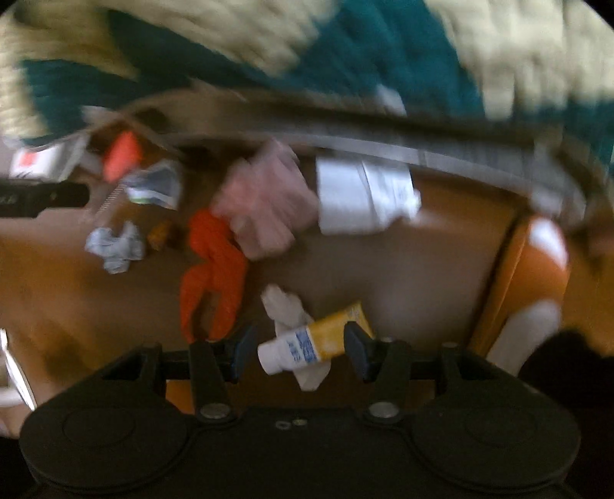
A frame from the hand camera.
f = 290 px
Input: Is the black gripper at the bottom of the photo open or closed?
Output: The gripper is open, with a gap between its two fingers.
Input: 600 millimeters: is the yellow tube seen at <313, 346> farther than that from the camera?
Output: no
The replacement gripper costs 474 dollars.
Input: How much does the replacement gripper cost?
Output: The replacement gripper costs 474 dollars.
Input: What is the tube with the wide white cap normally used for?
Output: A capped tube like that is normally used to hold and squeeze out a cream, lotion or similar product.
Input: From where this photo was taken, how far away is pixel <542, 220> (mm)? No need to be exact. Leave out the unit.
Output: 266
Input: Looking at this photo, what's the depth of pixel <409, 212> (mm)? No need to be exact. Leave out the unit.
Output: 337
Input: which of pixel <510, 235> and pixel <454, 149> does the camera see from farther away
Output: pixel <510, 235>
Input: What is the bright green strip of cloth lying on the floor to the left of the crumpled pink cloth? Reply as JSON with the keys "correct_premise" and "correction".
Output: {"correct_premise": false, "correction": "The strip of cloth there is red-orange, not bright green."}
